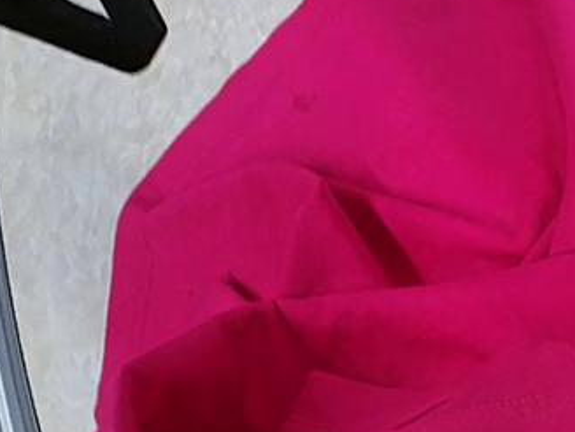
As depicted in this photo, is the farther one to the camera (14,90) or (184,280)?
(14,90)

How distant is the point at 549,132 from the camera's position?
0.699 ft

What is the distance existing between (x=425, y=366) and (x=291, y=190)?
9.0 centimetres

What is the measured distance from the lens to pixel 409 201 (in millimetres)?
234

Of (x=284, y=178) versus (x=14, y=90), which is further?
(x=14, y=90)

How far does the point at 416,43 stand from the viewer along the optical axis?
25.4 centimetres

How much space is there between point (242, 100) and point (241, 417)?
0.519 ft

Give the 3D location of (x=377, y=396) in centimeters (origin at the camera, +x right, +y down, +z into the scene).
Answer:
(2.9, 5.9, 18.8)

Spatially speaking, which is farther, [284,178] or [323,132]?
[323,132]

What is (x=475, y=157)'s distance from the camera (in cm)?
22.6

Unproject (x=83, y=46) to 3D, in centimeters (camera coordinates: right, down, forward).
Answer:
(-5.2, -4.3, 14.3)

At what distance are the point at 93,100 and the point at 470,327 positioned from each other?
268 mm

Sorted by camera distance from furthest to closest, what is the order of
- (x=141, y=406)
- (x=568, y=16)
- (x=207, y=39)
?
(x=207, y=39) → (x=568, y=16) → (x=141, y=406)

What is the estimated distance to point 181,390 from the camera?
0.176 meters

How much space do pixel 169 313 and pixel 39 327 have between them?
3.96 inches

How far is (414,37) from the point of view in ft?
0.838

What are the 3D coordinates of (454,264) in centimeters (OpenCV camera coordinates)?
(6.2, 1.8, 21.5)

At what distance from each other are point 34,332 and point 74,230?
0.063 meters

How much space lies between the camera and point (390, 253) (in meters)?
0.222

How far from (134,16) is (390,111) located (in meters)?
0.141

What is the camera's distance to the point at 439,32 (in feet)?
0.822

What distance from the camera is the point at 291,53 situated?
0.285 metres

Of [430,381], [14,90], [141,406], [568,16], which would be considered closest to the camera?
[141,406]
